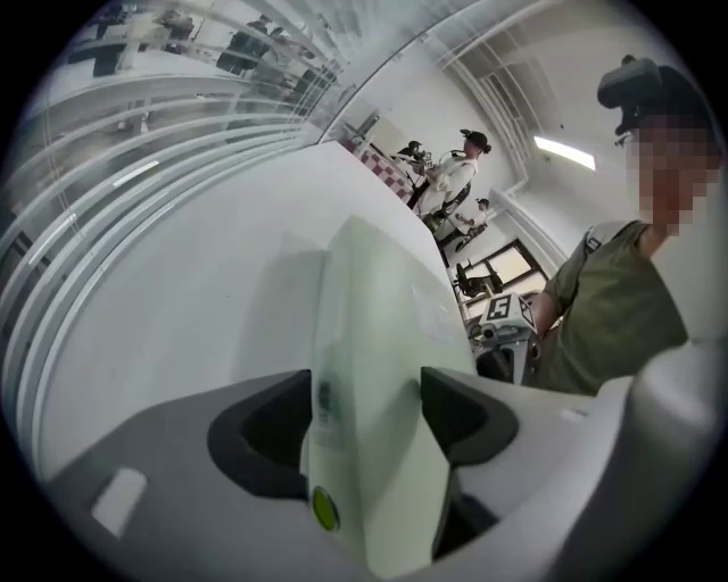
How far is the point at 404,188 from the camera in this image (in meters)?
1.109

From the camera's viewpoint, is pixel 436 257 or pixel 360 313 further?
pixel 436 257

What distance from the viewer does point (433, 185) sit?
1.007m

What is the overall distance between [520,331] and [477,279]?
7.650 ft

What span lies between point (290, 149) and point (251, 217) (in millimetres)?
236

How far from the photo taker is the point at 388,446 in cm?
6.6

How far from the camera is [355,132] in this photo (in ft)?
2.866

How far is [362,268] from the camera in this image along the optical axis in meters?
0.110

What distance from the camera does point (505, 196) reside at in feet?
7.906

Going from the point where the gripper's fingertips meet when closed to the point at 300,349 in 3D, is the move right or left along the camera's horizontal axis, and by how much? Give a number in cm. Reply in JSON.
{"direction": "left", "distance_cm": 6.6}

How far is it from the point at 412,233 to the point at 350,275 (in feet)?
1.499

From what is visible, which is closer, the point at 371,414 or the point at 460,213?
the point at 371,414

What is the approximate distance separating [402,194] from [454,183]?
0.379 metres

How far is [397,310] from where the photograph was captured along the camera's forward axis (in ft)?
0.357

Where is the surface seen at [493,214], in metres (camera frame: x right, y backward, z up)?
(2.460, -2.686, 1.415)

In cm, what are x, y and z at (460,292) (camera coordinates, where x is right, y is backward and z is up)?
(155.8, -258.8, -7.9)

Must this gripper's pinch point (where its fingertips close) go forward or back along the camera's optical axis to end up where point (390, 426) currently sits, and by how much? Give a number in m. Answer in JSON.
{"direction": "back", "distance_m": 0.040}

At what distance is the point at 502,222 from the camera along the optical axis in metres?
2.571

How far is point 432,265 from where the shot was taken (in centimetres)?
49.4

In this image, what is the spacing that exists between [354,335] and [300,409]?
0.044 meters

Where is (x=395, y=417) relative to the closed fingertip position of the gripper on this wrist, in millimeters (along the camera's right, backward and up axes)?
(7, 36, -12)

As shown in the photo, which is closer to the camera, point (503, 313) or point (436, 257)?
point (503, 313)

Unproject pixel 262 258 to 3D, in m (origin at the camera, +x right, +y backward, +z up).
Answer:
(-0.105, -0.159, 0.030)

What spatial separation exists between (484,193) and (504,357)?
3.761 metres

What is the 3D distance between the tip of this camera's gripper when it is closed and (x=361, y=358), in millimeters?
36

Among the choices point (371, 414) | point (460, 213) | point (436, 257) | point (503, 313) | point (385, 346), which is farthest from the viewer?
point (460, 213)

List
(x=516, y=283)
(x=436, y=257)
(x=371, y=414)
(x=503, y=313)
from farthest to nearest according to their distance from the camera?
(x=516, y=283) > (x=436, y=257) > (x=503, y=313) > (x=371, y=414)
